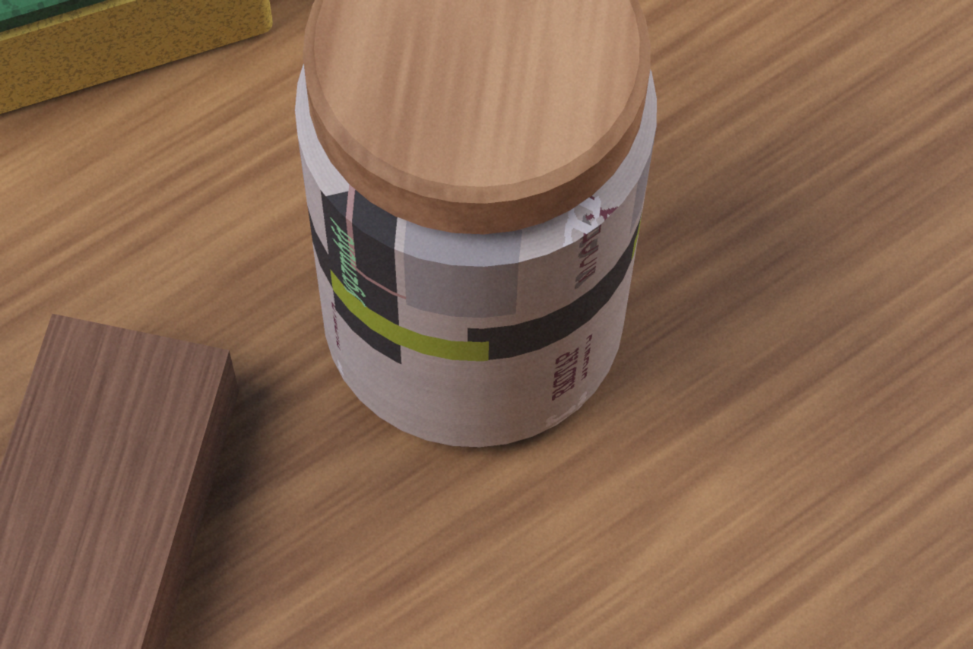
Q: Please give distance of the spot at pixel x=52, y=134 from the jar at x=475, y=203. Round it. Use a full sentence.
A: As the crow flies, the spot at pixel x=52, y=134 to the jar at x=475, y=203 is 6 in.
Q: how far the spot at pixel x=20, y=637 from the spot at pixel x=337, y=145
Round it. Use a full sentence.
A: The 3D distance between the spot at pixel x=20, y=637 and the spot at pixel x=337, y=145 comes to 5 in.
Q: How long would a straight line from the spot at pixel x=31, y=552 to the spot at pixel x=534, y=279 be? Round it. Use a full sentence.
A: Between the spot at pixel x=31, y=552 and the spot at pixel x=534, y=279, the distance is 5 in.
